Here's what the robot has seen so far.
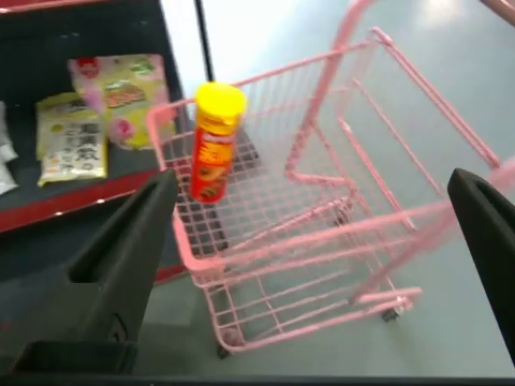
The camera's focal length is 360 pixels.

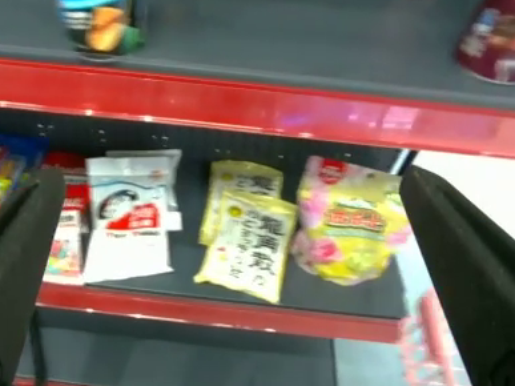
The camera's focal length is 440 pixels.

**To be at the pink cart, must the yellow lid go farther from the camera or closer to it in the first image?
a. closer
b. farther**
b.

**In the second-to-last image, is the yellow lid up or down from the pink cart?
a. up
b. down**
a.

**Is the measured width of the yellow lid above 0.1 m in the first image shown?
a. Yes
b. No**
b.

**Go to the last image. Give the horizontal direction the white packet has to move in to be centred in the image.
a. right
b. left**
a.

